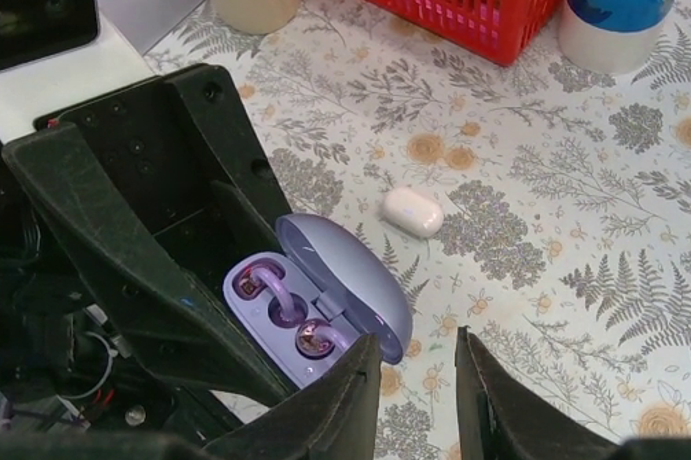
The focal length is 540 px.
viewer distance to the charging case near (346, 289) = 17 cm
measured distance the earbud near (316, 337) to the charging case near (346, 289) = 2 cm
